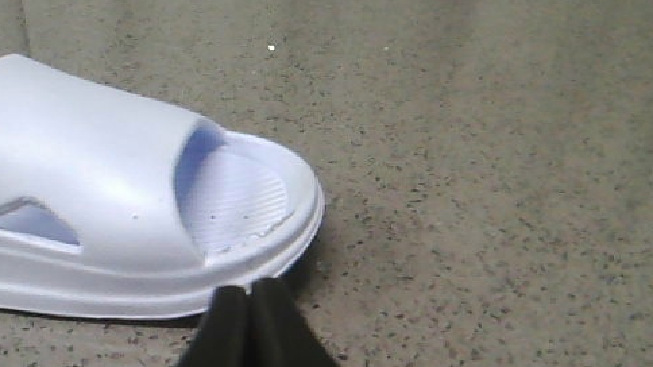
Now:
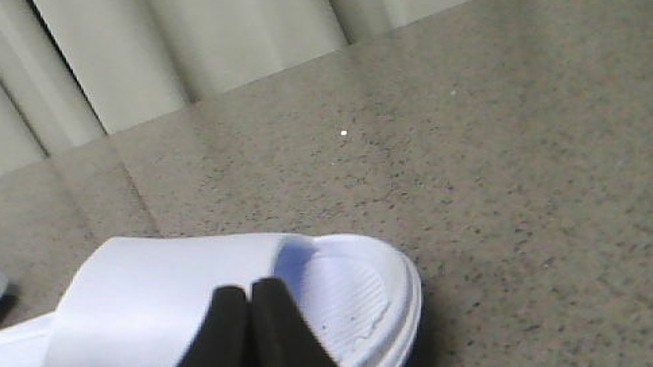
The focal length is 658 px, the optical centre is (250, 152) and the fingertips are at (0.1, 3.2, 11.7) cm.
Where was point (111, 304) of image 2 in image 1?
[1, 117]
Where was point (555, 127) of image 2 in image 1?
[471, 111]
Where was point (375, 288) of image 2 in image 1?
[277, 196]
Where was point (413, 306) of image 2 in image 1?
[313, 223]
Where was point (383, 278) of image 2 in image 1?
[289, 190]
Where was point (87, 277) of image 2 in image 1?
out of view
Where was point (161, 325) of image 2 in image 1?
[55, 158]
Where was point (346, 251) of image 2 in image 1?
[255, 154]
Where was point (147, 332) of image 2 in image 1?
[37, 160]
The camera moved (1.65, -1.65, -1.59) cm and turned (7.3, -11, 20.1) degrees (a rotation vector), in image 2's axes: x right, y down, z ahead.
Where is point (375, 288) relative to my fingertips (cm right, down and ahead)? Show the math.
In image 1: (277, 196)
Lens distortion: small
Corrected for the turn = (277, 196) rotated by (-7.3, 11, -20.1) degrees = (434, 247)
Shift in x = 434 − 375 = 59 px
Pixels from centre = 434 − 250 = 184 px
Depth = (focal length × move right − pixels from centre × move ahead) ÷ shift = (658 × 1.65 − 184 × (-1.59)) ÷ 59 = (1085.7 − (-292.56)) ÷ 59 = 1378.26 ÷ 59 = 23.4 cm
Right of the camera = (x − centre x) × depth ÷ focal length = (375 − 250) × 23.4 ÷ 658 = 4.4 cm
Down from the camera = (y − centre y) × depth ÷ focal length = (288 − 152) × 23.4 ÷ 658 = 4.8 cm
From the fingertips = (right, down, depth) − fingertips = (4.4, 4.8, 23.4) − (0.1, 3.2, 11.7) = (4.3, 1.6, 11.7) cm
If I closed now, would that point be between the fingertips? no
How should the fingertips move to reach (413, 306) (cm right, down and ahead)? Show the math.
In image 1: (313, 223)
Lens distortion: small
Corrected for the turn = (313, 223) rotated by (-7.3, 11, -20.1) degrees = (482, 262)
Shift in x = 482 − 413 = 69 px
Pixels from centre = 482 − 250 = 232 px
Depth = (focal length × move right − pixels from centre × move ahead) ÷ shift = (658 × 1.65 − 232 × (-1.59)) ÷ 69 = (1085.7 − (-368.88)) ÷ 69 = 1454.58 ÷ 69 = 21.1 cm
Right of the camera = (x − centre x) × depth ÷ focal length = (413 − 250) × 21.1 ÷ 658 = 5.2 cm
Down from the camera = (y − centre y) × depth ÷ focal length = (306 − 152) × 21.1 ÷ 658 = 4.9 cm
From the fingertips = (right, down, depth) − fingertips = (5.2, 4.9, 21.1) − (0.1, 3.2, 11.7) = (5.1, 1.7, 9.4) cm
If I closed now, would that point be between the fingertips? no
